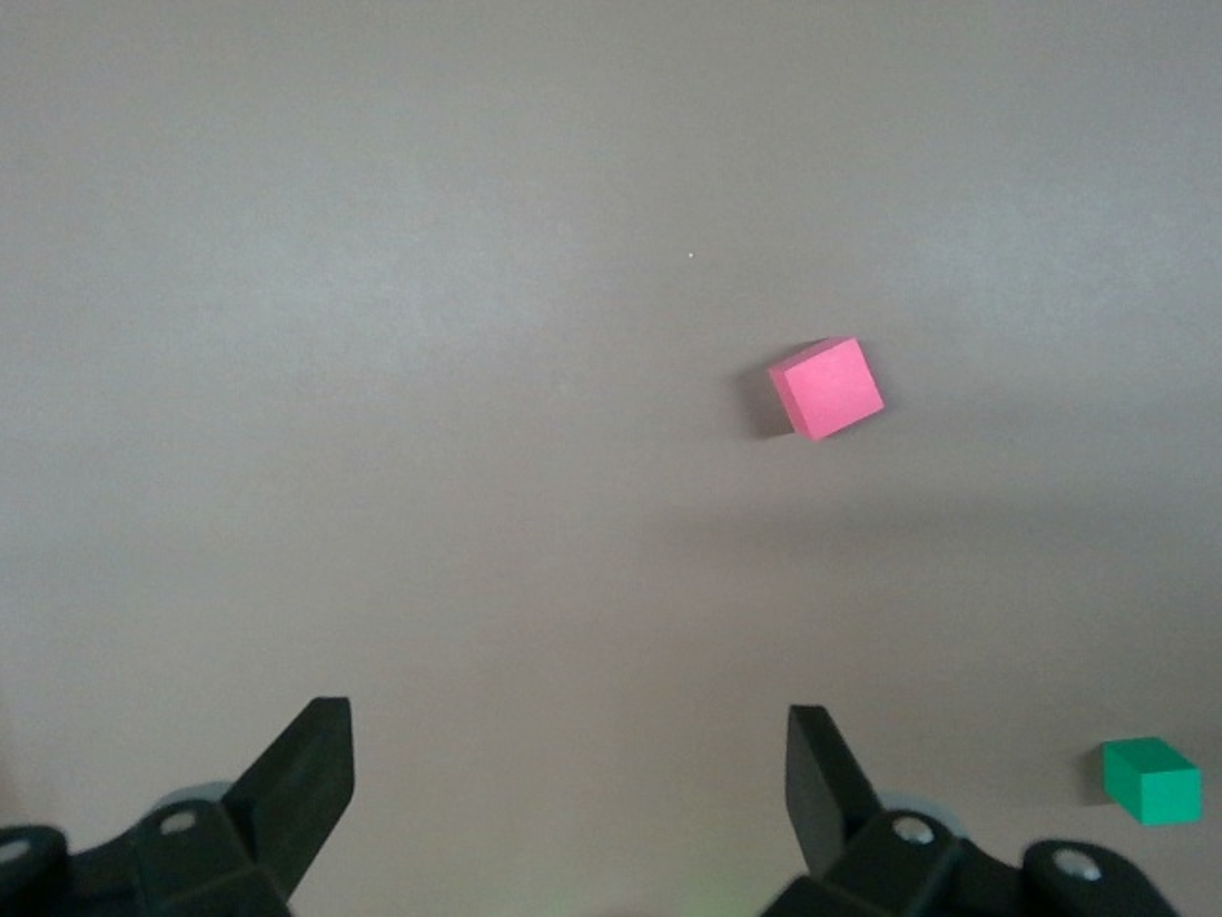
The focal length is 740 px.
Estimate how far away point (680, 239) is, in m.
0.596
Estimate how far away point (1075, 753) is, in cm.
67.1
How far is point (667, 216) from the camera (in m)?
0.593
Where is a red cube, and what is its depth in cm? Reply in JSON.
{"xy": [827, 390], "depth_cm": 55.6}
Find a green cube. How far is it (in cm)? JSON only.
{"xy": [1154, 778], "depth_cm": 61.8}
